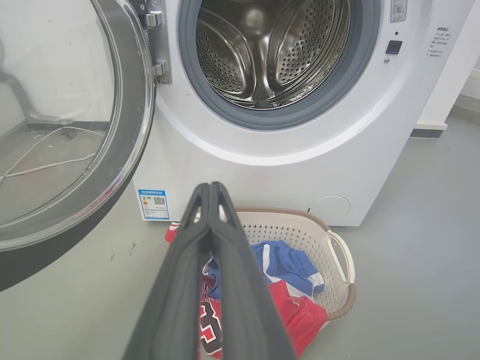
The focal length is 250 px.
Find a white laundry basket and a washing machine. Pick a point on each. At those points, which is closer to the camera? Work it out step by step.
White laundry basket: pixel (293, 226), depth ~ 57.3 cm
Washing machine: pixel (321, 84), depth ~ 49.1 cm
Depths: 49.1 < 57.3
Answer: washing machine
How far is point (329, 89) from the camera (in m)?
0.48
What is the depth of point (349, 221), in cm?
67.1
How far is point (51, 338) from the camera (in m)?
0.48
